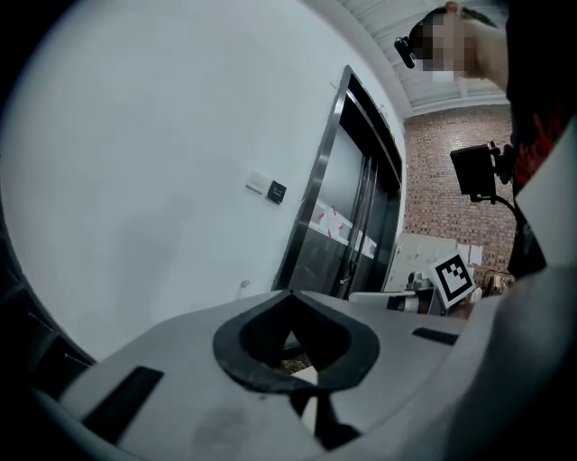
Distance of the spot at (x=407, y=244) from the lens?
Roughly 1.84 m
Distance of the spot at (x=275, y=227) from the lens?
Roughly 0.66 m
how far away is the spot at (x=407, y=273) from the spot at (x=414, y=257)
Roughly 0.29 m
the depth at the spot at (x=278, y=113)?
Roughly 0.59 m
dist the spot at (x=374, y=239) to the spot at (x=278, y=113)?
Roughly 1.97 m
If you measured straight from the spot at (x=275, y=227) to the spot at (x=391, y=129) with a ruler, what would you get?
Roughly 2.96 m
Would you say the spot at (x=374, y=239) sits under 3 m away from the camera? Answer yes or no.
Yes
please estimate depth for the spot at (x=407, y=273)
Roughly 1.71 m
